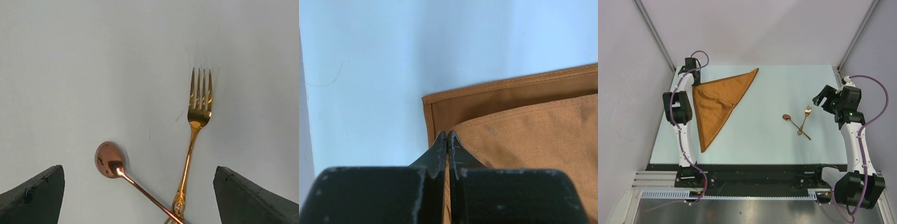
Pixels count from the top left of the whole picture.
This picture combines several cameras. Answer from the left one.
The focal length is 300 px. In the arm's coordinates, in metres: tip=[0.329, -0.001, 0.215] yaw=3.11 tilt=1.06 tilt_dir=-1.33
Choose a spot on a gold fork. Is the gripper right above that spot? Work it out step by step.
Gold fork: pixel (198, 105)
Going straight down, the gripper lands at: (217, 169)
Gap right in the picture: about -0.017 m
Gap up in the picture: about 0.072 m
Picture right, in the arm's axes = (cos(yaw), sin(yaw)) = (cos(3.11), sin(3.11)) = (-1.000, 0.032)
Picture up, in the arm's axes = (-sin(yaw), cos(yaw)) = (-0.032, -1.000)
Move = gap right * picture right + gap up * picture up = -0.017 * (-1.000, 0.032) + 0.072 * (-0.032, -1.000) = (0.015, -0.073) m
Target = tip + move = (0.329, -0.001) + (0.015, -0.073) = (0.344, -0.074) m
Length of the move = sqrt(0.015^2 + (-0.073)^2) = 0.075 m
Lined up (within 0.02 m)? 0.075 >= 0.02, so no
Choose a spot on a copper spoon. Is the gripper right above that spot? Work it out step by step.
Copper spoon: pixel (109, 160)
Going straight down, the gripper lands at: (217, 169)
Gap right in the picture: about -0.134 m
Gap up in the picture: about 0.012 m
Picture right, in the arm's axes = (cos(yaw), sin(yaw)) = (cos(3.11), sin(3.11)) = (-1.000, 0.032)
Picture up, in the arm's axes = (-sin(yaw), cos(yaw)) = (-0.032, -1.000)
Move = gap right * picture right + gap up * picture up = -0.134 * (-1.000, 0.032) + 0.012 * (-0.032, -1.000) = (0.134, -0.016) m
Target = tip + move = (0.329, -0.001) + (0.134, -0.016) = (0.463, -0.017) m
Length of the move = sqrt(0.134^2 + (-0.016)^2) = 0.135 m
Lined up (within 0.02 m)? 0.135 >= 0.02, so no
